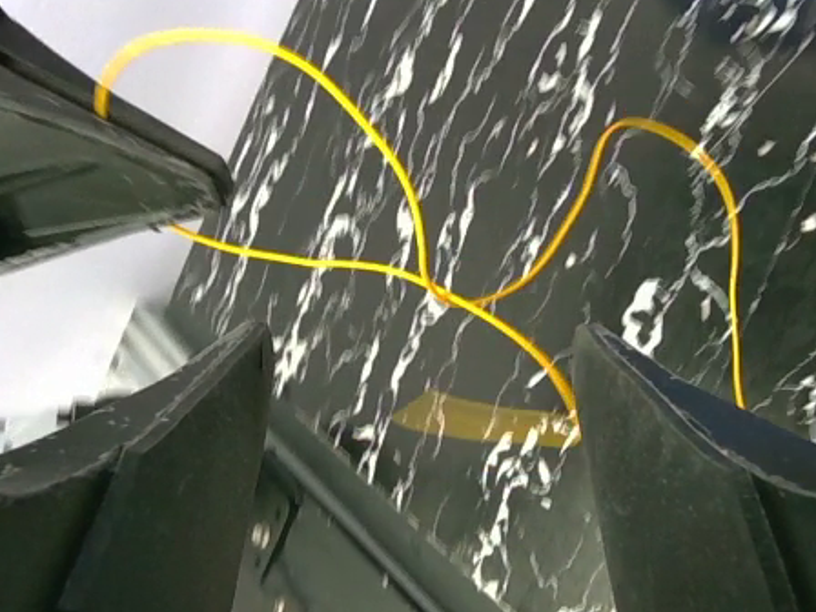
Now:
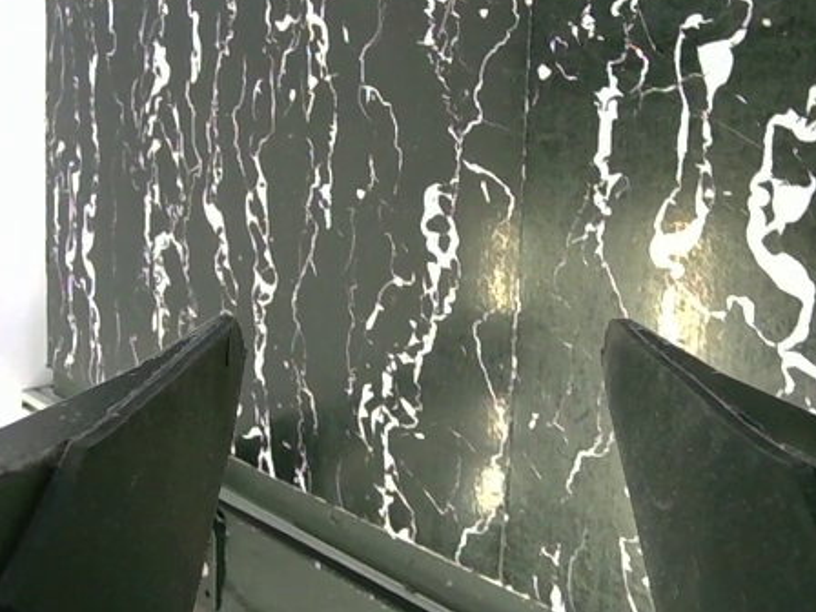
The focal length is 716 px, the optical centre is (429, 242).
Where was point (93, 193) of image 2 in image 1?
[286, 159]
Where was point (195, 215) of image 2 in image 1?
[385, 218]
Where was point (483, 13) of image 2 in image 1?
[762, 151]
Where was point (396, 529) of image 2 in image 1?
[484, 581]
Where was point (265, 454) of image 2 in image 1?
[369, 458]
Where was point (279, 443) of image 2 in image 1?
[390, 454]
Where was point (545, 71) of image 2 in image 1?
[811, 225]
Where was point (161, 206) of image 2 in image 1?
[352, 196]
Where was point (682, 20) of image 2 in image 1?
out of view
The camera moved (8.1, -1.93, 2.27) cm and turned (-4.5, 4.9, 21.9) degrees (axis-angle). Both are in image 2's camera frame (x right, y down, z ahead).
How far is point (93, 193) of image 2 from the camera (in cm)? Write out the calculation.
Match in image 1: (286, 159)
Lens distortion: small
With the camera's turn undone = (286, 159) rotated by (4.5, -4.9, -21.9) degrees = (189, 174)
Shift in x = 189 - 93 = 96 px
Pixels from centre = 189 - 429 = -240 px
Depth = (focal length × move right - pixels from centre × move ahead) / shift = (716 × 8.1 - (-240) × 2.27) / 96 = (5799.6 - (-544.8)) / 96 = 6344.4 / 96 = 66.1 cm
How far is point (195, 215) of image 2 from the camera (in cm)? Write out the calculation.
Match in image 1: (385, 218)
Lens distortion: small
With the camera's turn undone = (385, 218) rotated by (4.5, -4.9, -21.9) degrees = (308, 192)
Shift in x = 308 - 195 = 113 px
Pixels from centre = 308 - 429 = -121 px
Depth = (focal length × move right - pixels from centre × move ahead) / shift = (716 × 8.1 - (-121) × 2.27) / 113 = (5799.6 - (-274.67)) / 113 = 6074.27 / 113 = 53.8 cm
